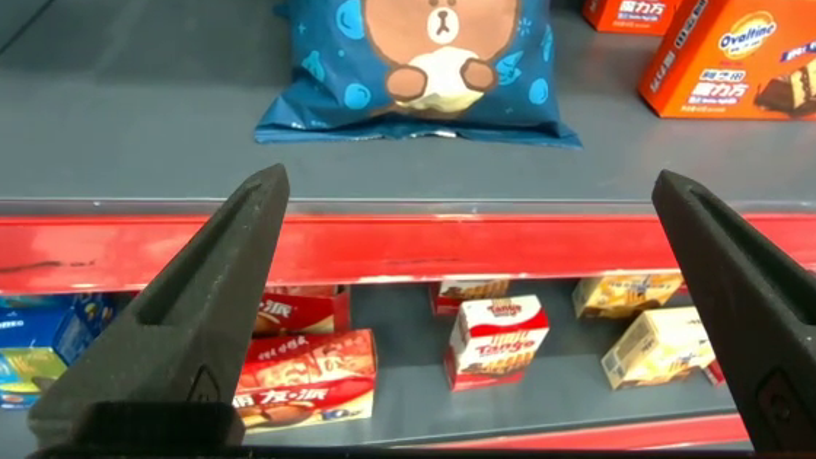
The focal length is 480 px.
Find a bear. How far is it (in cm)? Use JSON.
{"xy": [421, 37], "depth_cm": 28.3}
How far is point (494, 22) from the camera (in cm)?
29.3
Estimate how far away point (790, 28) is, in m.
0.352
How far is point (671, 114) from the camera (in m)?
0.392
